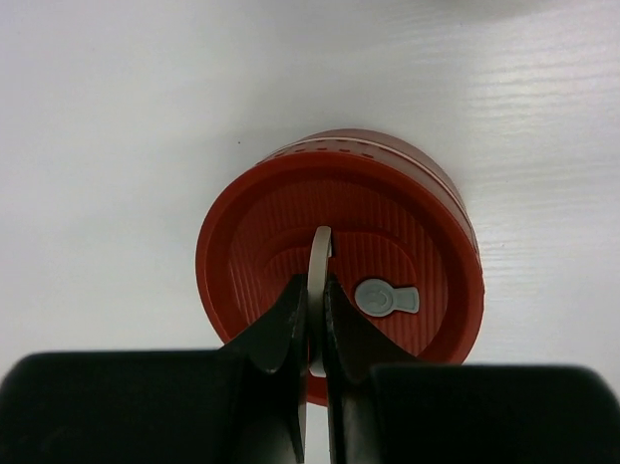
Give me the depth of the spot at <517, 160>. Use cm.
The depth is 16.5 cm.

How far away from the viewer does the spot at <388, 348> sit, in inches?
That's 3.2 in.

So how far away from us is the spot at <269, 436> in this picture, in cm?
Looks like 5.2 cm.

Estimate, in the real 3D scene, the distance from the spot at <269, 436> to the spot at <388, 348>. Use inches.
Close to 1.5 in.

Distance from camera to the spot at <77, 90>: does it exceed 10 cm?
Yes.

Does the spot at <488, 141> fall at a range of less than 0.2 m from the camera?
Yes.

